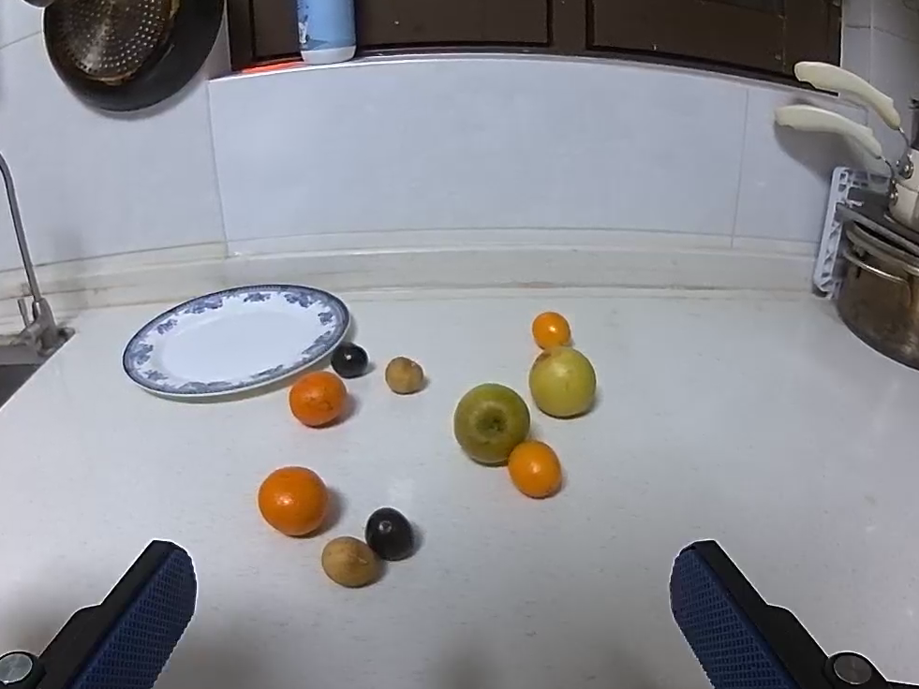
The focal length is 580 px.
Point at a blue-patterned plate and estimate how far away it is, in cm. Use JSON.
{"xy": [225, 343], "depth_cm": 52.7}
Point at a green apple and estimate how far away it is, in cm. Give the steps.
Pixel: (490, 419)
Edges: (465, 451), (515, 392)
Size in the image = sqrt((515 - 465)^2 + (451 - 392)^2) = 77 px
True size ≈ 4.9 cm
Depth = focal length * true size / size in the image = 580 * 4.9 / 77 = 36.9 cm
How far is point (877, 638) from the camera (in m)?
0.219
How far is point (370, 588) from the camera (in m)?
0.285
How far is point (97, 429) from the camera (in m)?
0.409
